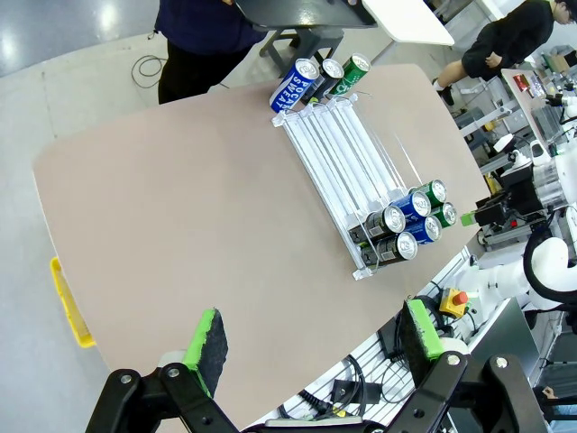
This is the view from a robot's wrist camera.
**So which is further, the spot at pixel (297, 383) or the spot at pixel (71, 405)?**
The spot at pixel (71, 405).

**How far away from the viewer does the spot at pixel (499, 207) sit?**
19 in.

**As seen in the photo, which lies farther from the camera: the spot at pixel (119, 280) or the spot at pixel (26, 177)?**
The spot at pixel (26, 177).

